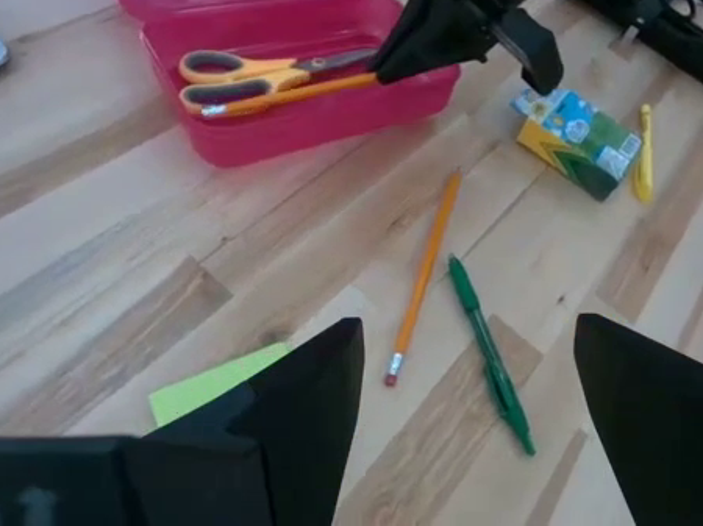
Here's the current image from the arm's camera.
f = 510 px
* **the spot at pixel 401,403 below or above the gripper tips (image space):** below
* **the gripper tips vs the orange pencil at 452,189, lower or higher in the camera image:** lower
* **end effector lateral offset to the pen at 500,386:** right: 42 mm
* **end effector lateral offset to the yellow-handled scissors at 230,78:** left: 161 mm
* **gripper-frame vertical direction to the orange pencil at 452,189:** down
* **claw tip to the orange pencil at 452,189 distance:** 309 mm
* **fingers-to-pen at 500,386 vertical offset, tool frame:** down: 141 mm
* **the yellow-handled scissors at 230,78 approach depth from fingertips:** 321 mm
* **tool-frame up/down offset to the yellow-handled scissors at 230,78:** up: 48 mm
